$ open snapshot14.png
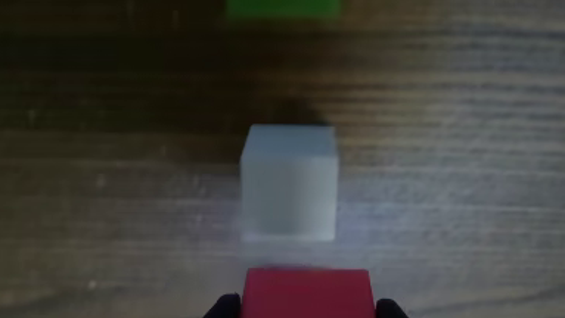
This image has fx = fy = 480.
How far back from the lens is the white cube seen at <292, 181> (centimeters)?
About 13.5 centimeters.
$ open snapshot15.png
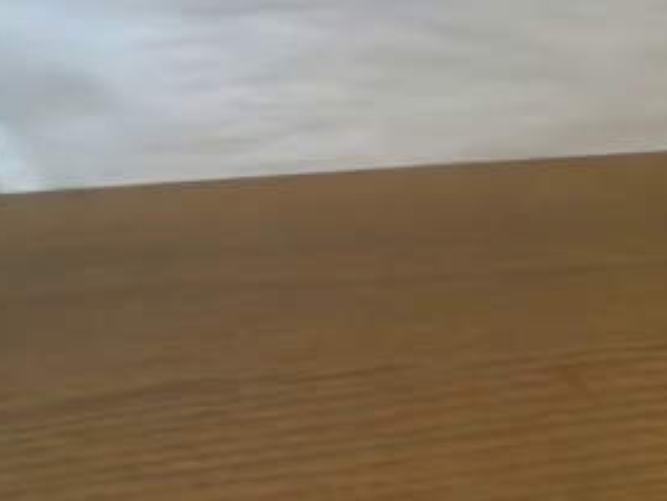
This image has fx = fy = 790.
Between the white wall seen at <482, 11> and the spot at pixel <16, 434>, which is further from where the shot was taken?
The more distant is the white wall seen at <482, 11>.
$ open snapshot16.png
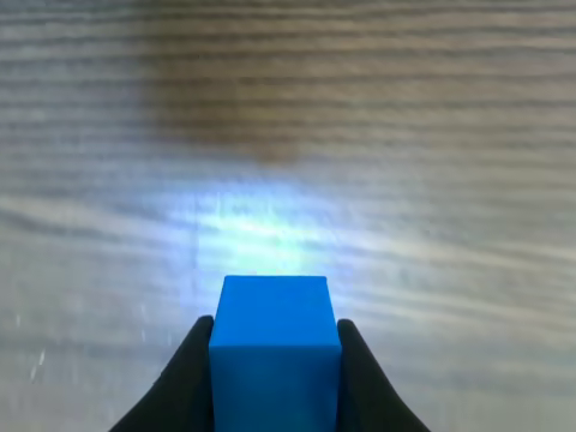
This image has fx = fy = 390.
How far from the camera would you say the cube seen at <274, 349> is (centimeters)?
7.3 centimeters or so.
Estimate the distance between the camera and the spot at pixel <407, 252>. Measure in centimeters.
About 18.7 centimeters from the camera.
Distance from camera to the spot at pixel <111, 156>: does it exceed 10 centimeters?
Yes
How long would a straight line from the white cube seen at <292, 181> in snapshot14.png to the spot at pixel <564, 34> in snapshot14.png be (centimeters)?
Roughly 9.3 centimeters.
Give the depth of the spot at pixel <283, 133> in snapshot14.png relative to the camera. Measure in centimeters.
The depth is 14.8 centimeters.
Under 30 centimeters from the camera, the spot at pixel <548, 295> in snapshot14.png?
Yes
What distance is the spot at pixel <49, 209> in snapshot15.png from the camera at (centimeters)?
That's 60.3 centimeters.
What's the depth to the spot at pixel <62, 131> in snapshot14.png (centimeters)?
I'd say 15.6 centimeters.
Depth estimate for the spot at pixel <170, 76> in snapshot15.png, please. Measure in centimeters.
Looks like 59.8 centimeters.
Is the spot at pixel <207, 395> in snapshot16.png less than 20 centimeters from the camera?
Yes
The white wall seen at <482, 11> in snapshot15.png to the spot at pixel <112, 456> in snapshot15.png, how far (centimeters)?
Around 40.7 centimeters, point to point.
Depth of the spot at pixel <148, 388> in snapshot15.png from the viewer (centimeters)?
Roughly 40.5 centimeters.
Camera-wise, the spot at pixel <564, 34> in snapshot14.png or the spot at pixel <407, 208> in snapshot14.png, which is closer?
The spot at pixel <564, 34> in snapshot14.png is closer.
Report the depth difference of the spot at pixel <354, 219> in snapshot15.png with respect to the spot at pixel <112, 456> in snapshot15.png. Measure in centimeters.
About 20.0 centimeters further away.
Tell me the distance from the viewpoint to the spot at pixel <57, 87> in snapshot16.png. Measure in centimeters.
About 15.2 centimeters.
